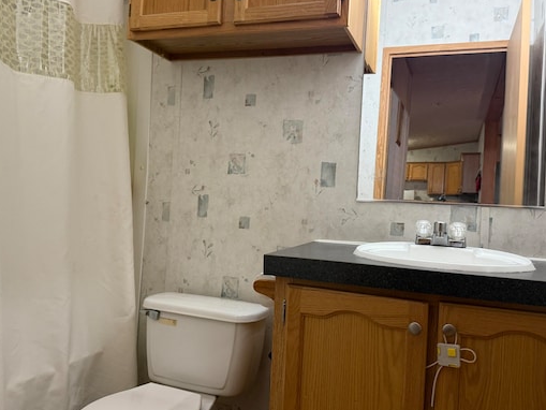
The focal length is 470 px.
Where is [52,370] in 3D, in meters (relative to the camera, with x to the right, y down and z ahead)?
(-0.79, 0.59, 1.70)

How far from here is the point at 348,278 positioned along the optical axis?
1193 mm

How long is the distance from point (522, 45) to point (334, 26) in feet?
2.11

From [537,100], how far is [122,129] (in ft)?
5.03

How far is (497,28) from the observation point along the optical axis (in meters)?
1.58

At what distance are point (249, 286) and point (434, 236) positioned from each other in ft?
2.47

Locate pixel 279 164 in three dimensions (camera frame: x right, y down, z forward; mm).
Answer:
(25, -157, 1846)

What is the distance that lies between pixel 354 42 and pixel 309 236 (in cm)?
72

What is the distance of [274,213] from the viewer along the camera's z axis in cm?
186

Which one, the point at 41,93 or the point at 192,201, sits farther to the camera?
the point at 192,201

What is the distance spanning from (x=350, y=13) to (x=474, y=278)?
0.92m

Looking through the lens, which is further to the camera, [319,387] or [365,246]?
[365,246]

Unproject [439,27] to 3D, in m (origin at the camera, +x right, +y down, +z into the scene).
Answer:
(0.58, -0.62, 1.64)

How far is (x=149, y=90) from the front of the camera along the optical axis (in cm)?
206

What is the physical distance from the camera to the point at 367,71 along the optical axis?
5.66ft

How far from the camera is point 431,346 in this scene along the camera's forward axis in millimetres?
1141

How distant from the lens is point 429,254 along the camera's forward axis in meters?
1.45

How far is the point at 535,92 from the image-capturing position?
1536 mm

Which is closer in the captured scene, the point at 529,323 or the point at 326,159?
the point at 529,323

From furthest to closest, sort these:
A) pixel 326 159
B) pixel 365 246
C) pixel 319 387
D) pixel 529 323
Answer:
pixel 326 159
pixel 365 246
pixel 319 387
pixel 529 323

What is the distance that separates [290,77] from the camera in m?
1.83

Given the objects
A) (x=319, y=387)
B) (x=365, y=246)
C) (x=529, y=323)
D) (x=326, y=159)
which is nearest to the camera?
(x=529, y=323)

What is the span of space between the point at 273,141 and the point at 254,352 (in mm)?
800
